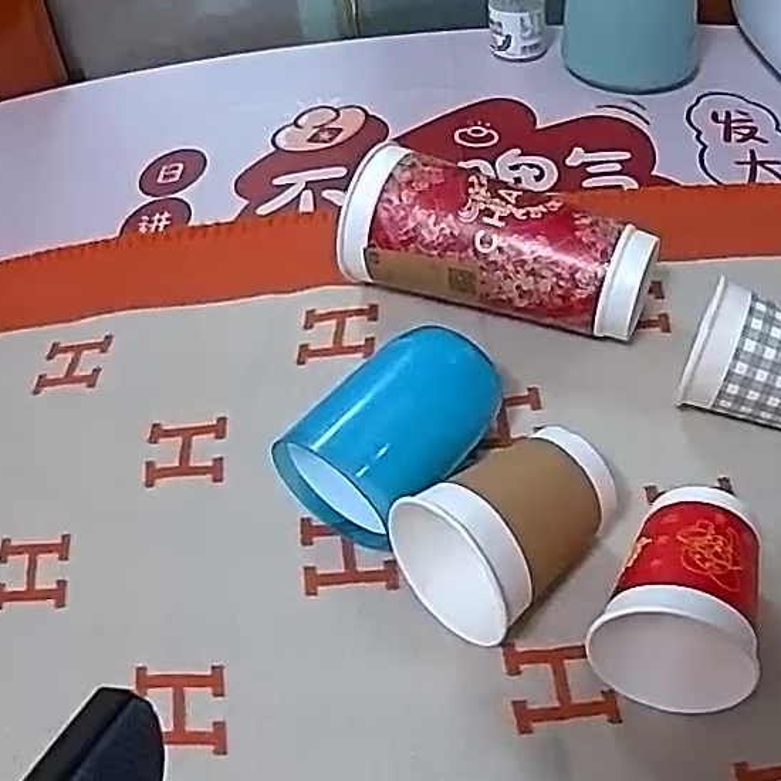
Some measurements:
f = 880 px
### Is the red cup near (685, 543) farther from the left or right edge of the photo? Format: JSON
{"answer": "left"}

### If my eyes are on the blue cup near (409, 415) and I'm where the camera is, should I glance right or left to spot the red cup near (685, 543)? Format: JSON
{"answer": "right"}

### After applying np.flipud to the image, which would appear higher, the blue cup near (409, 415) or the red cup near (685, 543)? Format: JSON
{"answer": "the red cup"}

